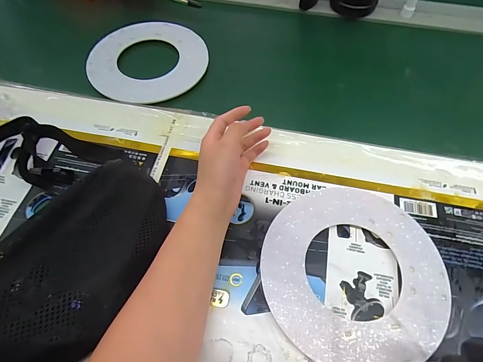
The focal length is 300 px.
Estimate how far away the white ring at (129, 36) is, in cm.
49.3
